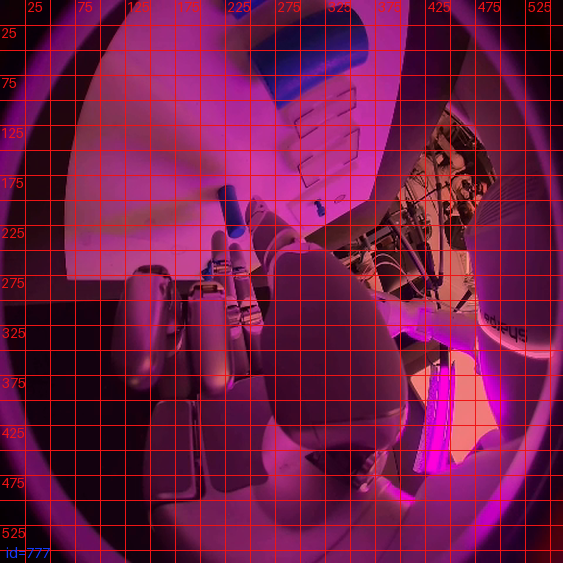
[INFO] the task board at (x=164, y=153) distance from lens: 8.0cm
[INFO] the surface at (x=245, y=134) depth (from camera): 10.2cm
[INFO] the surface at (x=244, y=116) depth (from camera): 8.8cm
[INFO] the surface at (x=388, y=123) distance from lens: 12.9cm
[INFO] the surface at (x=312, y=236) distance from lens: 38.9cm
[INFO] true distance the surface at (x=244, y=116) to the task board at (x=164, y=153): 6.0cm
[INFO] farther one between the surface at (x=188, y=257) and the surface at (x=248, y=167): the surface at (x=188, y=257)
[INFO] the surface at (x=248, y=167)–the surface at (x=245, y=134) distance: 3.1cm
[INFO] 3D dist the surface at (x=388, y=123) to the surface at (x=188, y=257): 31.6cm
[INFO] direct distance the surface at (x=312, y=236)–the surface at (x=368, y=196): 15.7cm
